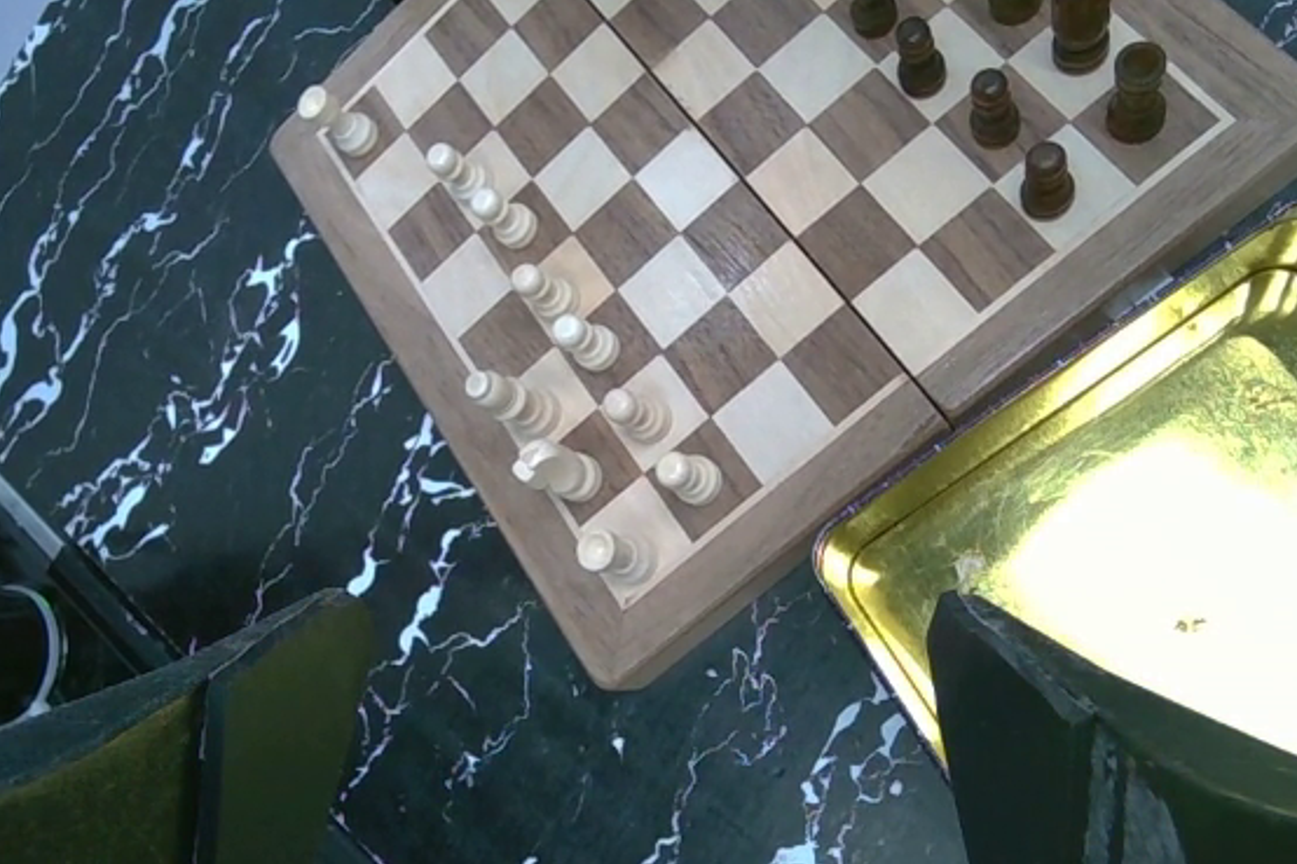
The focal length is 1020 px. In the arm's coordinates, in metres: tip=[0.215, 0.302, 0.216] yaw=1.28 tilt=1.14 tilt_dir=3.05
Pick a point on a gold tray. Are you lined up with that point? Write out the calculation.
Gold tray: pixel (1281, 506)
Going straight down, the gripper lands at: (861, 667)
Offset right in the image ≈ 0.116 m
Offset up in the image ≈ 0.045 m
Image right, in the arm's axes = (cos(yaw), sin(yaw)) = (cos(1.28), sin(1.28)) = (0.287, 0.958)
Image up, in the arm's axes = (-sin(yaw), cos(yaw)) = (-0.958, 0.287)
Move = offset right * image right + offset up * image up = 0.116 * (0.287, 0.958) + 0.045 * (-0.958, 0.287) = (-0.010, 0.124) m
Goal = tip + move = (0.215, 0.302) + (-0.010, 0.124) = (0.205, 0.426) m
Distance to move = sqrt((-0.010)^2 + 0.124^2) = 0.124 m
Lined up (within 0.02 m)? 0.124 >= 0.02, so no
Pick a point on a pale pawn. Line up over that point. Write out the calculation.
Pale pawn: pixel (689, 474)
Going straight down, the gripper lands at: (861, 667)
Offset right in the image ≈ -0.052 m
Offset up in the image ≈ 0.061 m
Image right, in the arm's axes = (cos(yaw), sin(yaw)) = (cos(1.28), sin(1.28)) = (0.287, 0.958)
Image up, in the arm's axes = (-sin(yaw), cos(yaw)) = (-0.958, 0.287)
Move = offset right * image right + offset up * image up = -0.052 * (0.287, 0.958) + 0.061 * (-0.958, 0.287) = (-0.073, -0.032) m
Goal = tip + move = (0.215, 0.302) + (-0.073, -0.032) = (0.142, 0.270) m
Distance to move = sqrt((-0.073)^2 + (-0.032)^2) = 0.080 m
Lined up before the move (within 0.02 m)? 0.080 >= 0.02, so no
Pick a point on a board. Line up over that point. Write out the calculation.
Board: pixel (785, 232)
Going straight down, the gripper lands at: (861, 667)
Offset right in the image ≈ -0.024 m
Offset up in the image ≈ 0.147 m
Image right, in the arm's axes = (cos(yaw), sin(yaw)) = (cos(1.28), sin(1.28)) = (0.287, 0.958)
Image up, in the arm's axes = (-sin(yaw), cos(yaw)) = (-0.958, 0.287)
Move = offset right * image right + offset up * image up = -0.024 * (0.287, 0.958) + 0.147 * (-0.958, 0.287) = (-0.148, 0.019) m
Goal = tip + move = (0.215, 0.302) + (-0.148, 0.019) = (0.067, 0.321) m
Distance to move = sqrt((-0.148)^2 + 0.019^2) = 0.149 m
Lined up before the move (within 0.02 m)? 0.149 >= 0.02, so no
